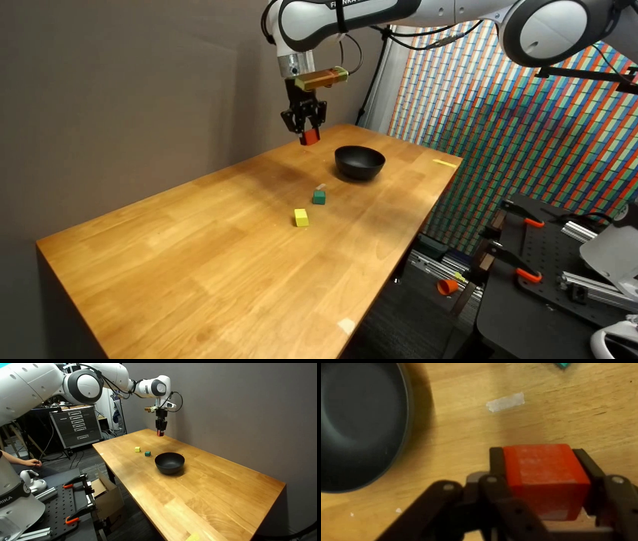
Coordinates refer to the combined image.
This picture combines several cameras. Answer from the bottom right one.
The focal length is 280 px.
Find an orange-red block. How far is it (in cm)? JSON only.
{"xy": [543, 466], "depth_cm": 14.0}
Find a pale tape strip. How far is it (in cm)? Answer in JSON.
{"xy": [506, 402], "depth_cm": 29.7}
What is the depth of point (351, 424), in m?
0.321
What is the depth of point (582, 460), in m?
0.150
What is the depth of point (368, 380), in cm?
31.1
